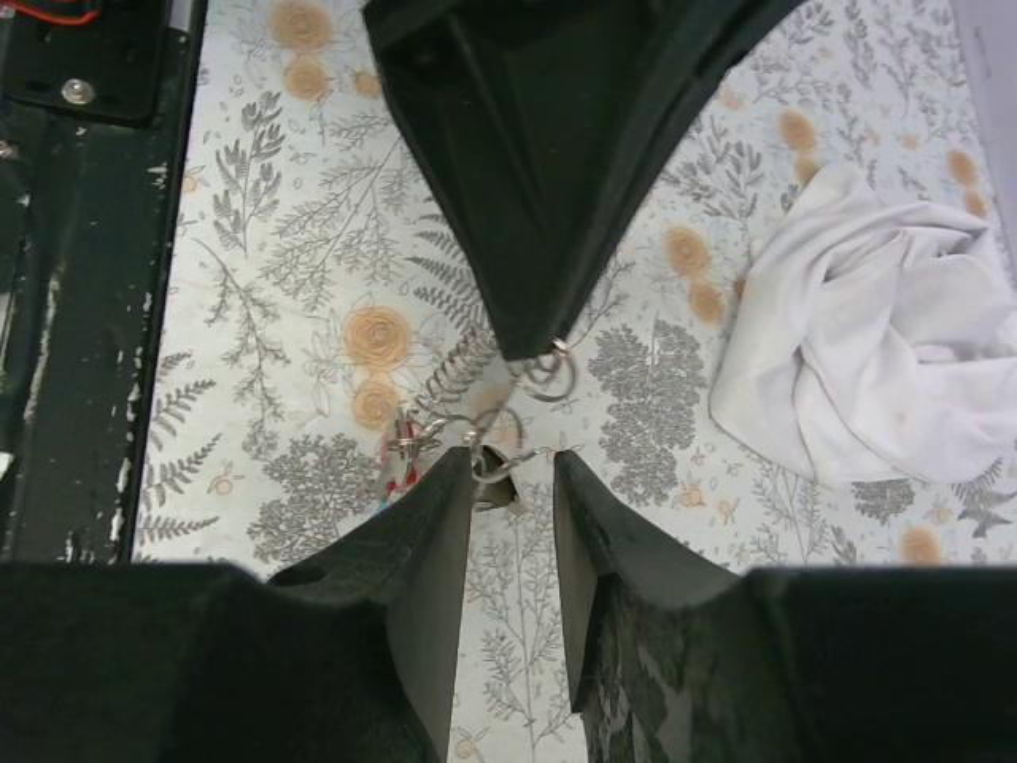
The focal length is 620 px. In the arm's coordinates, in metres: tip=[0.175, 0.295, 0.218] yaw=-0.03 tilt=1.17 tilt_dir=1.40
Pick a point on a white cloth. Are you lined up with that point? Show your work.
White cloth: pixel (870, 366)
Going straight down, the gripper lands at: (392, 522)
Offset right in the image ≈ 0.340 m
Offset up in the image ≈ 0.120 m
Image right, in the arm's axes = (cos(yaw), sin(yaw)) = (cos(-0.03), sin(-0.03)) = (1.000, -0.030)
Image up, in the arm's axes = (-sin(yaw), cos(yaw)) = (0.030, 1.000)
Move = offset right × image right + offset up × image up = 0.340 × (1.000, -0.030) + 0.120 × (0.030, 1.000) = (0.344, 0.110) m
New position = tip + move = (0.175, 0.295) + (0.344, 0.110) = (0.519, 0.405) m
Length of the move = √(0.344² + 0.110²) = 0.361 m
Lined up (within 0.02 m)? 0.361 ≥ 0.02, so no
